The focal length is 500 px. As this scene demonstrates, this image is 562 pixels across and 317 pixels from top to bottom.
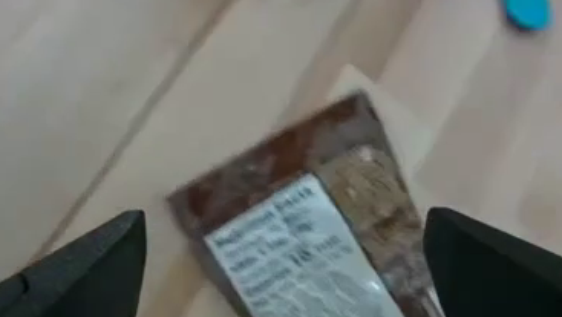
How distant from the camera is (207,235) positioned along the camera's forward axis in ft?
0.504

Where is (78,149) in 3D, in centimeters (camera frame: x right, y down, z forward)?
(-6.0, -0.3, 14.2)

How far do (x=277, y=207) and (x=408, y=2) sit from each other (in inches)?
3.55

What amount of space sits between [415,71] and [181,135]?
0.291ft

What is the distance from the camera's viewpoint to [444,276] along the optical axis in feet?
0.334

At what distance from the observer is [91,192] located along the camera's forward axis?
14.3cm

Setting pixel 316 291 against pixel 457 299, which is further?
pixel 316 291

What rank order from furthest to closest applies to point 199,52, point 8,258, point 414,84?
point 414,84, point 199,52, point 8,258

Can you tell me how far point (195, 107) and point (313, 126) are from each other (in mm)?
40

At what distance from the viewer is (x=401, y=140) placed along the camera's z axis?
0.588ft

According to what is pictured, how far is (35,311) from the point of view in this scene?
0.204 ft

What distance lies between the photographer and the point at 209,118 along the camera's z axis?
156mm

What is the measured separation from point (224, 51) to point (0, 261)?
91mm

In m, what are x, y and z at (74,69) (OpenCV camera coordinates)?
(-0.062, -0.027, 0.143)

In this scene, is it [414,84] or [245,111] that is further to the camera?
[414,84]

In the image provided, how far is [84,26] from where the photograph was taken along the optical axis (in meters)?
0.145

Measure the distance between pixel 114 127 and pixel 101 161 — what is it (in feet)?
0.035

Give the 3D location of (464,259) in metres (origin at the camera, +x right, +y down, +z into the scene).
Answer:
(0.033, 0.018, 0.094)

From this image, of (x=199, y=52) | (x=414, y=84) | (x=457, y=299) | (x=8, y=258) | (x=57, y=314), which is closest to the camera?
(x=57, y=314)

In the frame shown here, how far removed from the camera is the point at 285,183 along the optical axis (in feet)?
0.535

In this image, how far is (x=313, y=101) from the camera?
0.169 meters

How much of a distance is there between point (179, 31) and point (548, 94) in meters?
0.147

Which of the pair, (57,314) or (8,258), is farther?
(8,258)
